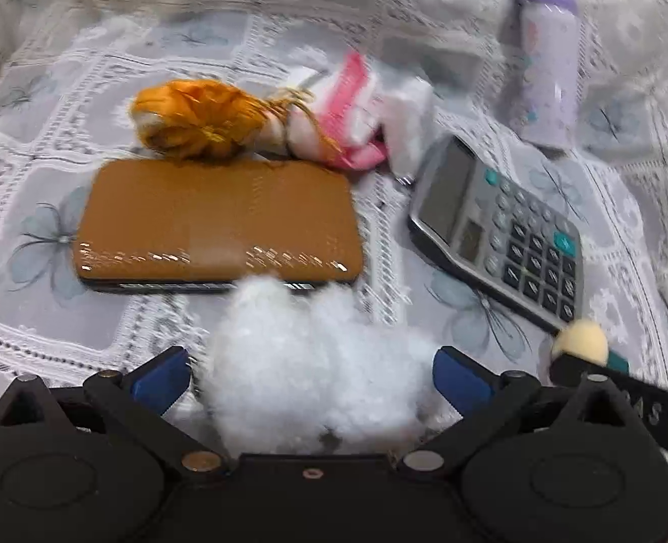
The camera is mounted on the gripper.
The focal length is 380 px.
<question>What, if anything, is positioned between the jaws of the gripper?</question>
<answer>A fluffy white object</answer>
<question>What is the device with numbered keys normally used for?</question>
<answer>It is normally used for performing arithmetic calculations.</answer>
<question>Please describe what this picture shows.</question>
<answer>A black gripper with blue pads is positioned around a fluffy white object on a floral, lace-patterned cloth, with a brown wallet-like case, a calculator, small fabric bundles and a pale lilac bottle-like container nearby.</answer>
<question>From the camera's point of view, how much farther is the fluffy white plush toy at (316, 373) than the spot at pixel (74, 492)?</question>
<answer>8.1 centimeters</answer>
